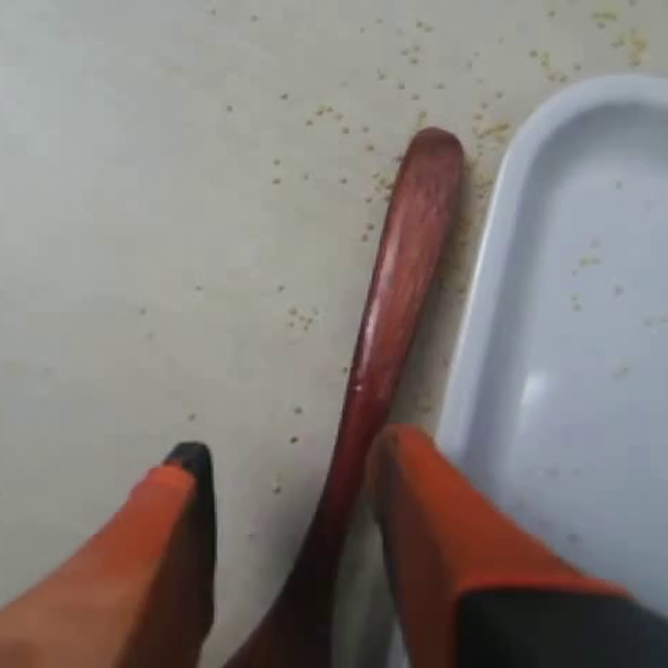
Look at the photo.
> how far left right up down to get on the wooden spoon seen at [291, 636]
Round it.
0 inches left, then 2 inches down
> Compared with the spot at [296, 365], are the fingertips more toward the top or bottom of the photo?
bottom
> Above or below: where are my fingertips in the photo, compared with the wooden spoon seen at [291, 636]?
above
